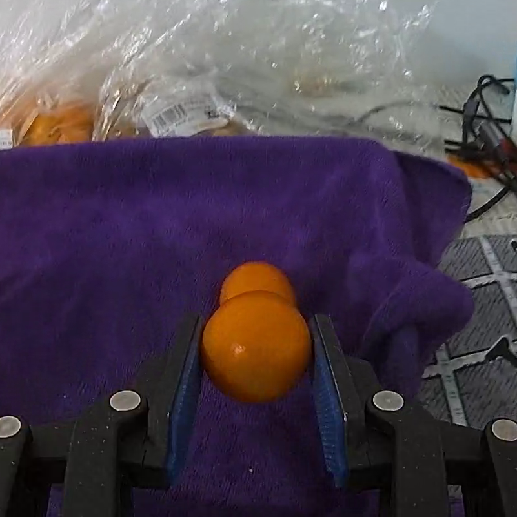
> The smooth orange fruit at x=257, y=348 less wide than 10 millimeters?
no
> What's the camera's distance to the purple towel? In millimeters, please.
roughly 216 millimeters
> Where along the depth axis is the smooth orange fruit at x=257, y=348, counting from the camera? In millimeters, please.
roughly 97 millimeters
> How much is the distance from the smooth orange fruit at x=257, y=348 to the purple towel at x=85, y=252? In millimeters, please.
roughly 156 millimeters
